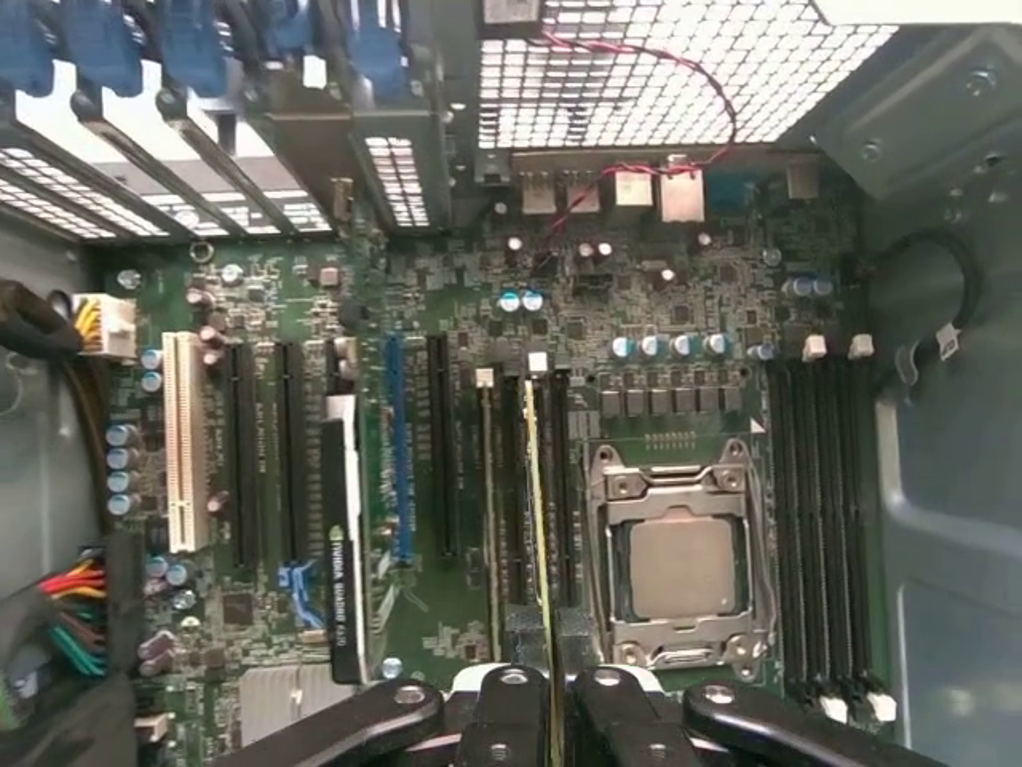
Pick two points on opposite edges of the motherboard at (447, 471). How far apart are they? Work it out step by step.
True span ≈ 31.2 cm
Edge pixels: (108, 503), (860, 434)
Apparent span = sqrt((860 - 108)^2 + (503 - 434)^2) = 755 px
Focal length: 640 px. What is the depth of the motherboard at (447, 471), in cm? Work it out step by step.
Depth = focal length * true span / apparent span = 640 * 31.2 / 755 = 26.4 cm
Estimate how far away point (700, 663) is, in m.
0.26
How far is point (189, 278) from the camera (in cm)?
26.0
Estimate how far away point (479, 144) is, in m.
0.23
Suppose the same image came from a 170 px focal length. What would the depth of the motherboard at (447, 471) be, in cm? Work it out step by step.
Depth = focal length * true span / apparent span = 170 * 31.2 / 755 = 7.0 cm
